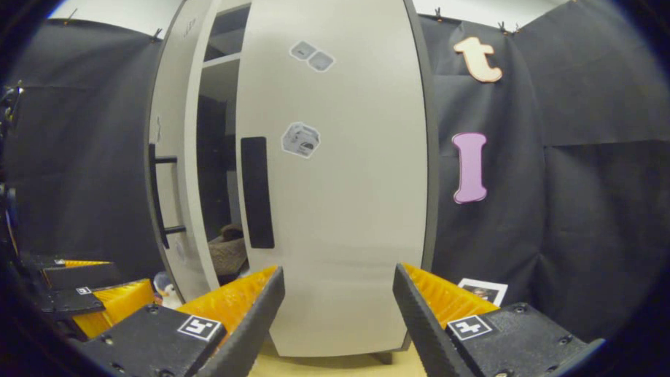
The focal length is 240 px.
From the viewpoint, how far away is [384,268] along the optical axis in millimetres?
250

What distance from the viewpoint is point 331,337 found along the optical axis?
0.273 m

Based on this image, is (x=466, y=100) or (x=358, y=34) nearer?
(x=358, y=34)

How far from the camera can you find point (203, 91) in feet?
1.631

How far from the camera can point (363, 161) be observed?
9.19 inches

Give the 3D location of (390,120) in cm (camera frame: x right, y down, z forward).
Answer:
(5.7, -7.8, 22.5)

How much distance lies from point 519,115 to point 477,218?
46.9 cm

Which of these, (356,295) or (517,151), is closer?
(356,295)

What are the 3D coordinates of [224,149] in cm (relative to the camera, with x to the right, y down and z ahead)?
(-33.5, -13.2, 63.9)

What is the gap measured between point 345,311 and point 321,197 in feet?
0.567

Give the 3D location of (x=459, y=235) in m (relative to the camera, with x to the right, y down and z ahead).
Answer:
(0.452, 0.197, 0.747)

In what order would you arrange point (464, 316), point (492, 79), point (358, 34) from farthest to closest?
point (492, 79)
point (358, 34)
point (464, 316)

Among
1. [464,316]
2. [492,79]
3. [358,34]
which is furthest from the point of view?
[492,79]

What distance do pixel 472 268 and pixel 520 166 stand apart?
0.479m

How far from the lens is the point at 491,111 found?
2.129 feet

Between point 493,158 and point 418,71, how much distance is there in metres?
0.660

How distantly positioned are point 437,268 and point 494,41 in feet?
3.485

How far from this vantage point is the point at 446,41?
25.04 inches

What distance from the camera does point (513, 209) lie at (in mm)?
685

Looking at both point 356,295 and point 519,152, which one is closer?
point 356,295

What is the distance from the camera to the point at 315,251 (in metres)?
0.250

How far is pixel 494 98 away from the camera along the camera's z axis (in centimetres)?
63.4

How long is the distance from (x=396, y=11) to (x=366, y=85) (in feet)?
0.447
